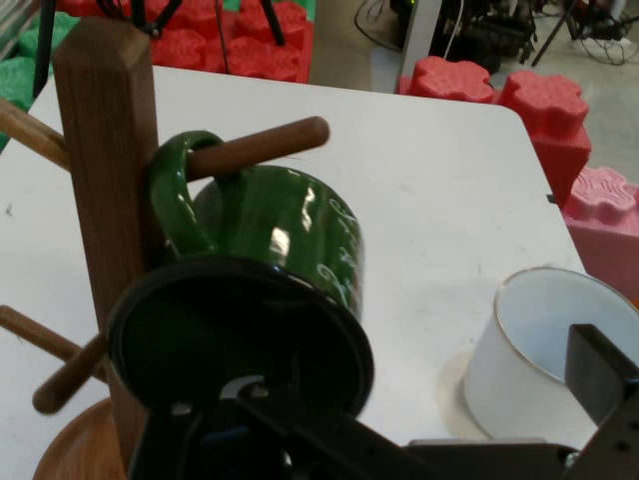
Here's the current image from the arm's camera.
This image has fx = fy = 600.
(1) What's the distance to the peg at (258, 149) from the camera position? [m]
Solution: Approx. 0.184 m.
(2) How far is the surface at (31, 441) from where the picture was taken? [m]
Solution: Approx. 0.411 m.
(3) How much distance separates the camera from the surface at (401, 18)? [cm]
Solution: Approx. 212.8 cm.
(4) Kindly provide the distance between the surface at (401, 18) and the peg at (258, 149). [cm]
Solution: Approx. 210.5 cm.
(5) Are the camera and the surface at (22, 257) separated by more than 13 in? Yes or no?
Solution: Yes.
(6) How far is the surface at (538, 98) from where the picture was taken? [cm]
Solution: Approx. 93.8 cm.
